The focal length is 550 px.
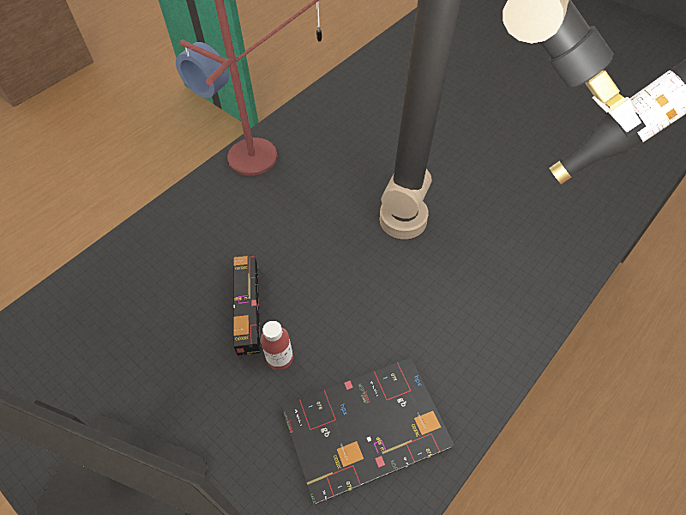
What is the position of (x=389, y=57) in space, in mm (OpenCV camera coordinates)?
(123, -525, 1447)

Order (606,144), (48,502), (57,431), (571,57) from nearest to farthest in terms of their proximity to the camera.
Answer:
(57,431) → (571,57) → (606,144) → (48,502)

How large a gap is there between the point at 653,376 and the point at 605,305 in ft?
0.985

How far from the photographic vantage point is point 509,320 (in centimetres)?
100.1

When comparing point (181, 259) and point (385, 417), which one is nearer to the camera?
point (385, 417)

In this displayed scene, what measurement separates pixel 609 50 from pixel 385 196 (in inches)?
17.56

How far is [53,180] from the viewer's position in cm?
250.6

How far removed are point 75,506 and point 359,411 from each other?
0.453m

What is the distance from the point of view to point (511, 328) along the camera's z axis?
0.992 m

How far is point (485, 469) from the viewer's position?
1.756 metres

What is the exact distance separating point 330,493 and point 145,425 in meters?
0.326

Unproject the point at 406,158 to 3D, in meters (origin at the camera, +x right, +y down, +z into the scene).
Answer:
(0.111, -0.171, 0.950)

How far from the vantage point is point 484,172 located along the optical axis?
1208 millimetres

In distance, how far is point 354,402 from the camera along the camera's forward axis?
90.6 centimetres

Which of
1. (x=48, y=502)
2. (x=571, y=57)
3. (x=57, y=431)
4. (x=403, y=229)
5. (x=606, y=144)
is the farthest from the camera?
(x=403, y=229)

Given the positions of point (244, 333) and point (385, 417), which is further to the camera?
point (244, 333)

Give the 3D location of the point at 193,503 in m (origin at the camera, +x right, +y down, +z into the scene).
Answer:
(-0.149, 0.244, 0.546)

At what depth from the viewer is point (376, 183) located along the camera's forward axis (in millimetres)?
1197

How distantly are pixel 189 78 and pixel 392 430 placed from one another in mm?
833

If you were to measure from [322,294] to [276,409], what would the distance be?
23.3 cm

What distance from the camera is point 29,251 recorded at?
2.282 m

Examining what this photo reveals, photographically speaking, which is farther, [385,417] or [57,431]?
[385,417]

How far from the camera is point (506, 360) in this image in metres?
0.956
